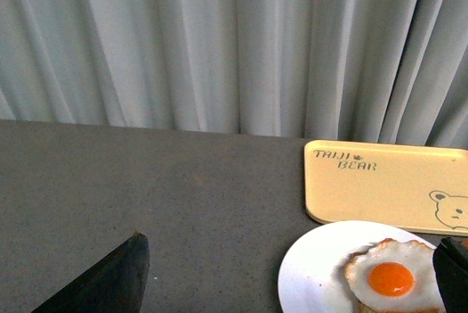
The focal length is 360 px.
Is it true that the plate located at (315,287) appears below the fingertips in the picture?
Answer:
Yes.
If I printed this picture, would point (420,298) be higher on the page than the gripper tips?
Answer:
No.
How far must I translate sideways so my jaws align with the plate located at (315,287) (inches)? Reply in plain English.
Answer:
Lining my fingers up with the plate located at (315,287) takes a sideways move of 2.1 in right.
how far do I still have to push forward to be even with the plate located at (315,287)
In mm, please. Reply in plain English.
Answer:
The axial distance from the jaws to the plate located at (315,287) is 190 mm.
